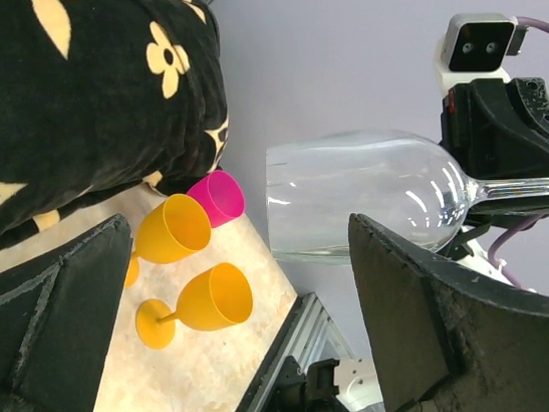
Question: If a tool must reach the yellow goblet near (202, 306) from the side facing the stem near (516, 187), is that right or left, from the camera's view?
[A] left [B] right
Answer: [B] right

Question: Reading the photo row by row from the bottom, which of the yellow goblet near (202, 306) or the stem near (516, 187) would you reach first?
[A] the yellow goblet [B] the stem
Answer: [A] the yellow goblet

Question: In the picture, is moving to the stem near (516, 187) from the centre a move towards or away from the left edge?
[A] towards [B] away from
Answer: [B] away from

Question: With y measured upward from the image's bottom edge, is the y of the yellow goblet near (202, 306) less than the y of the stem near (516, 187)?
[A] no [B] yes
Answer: [B] yes

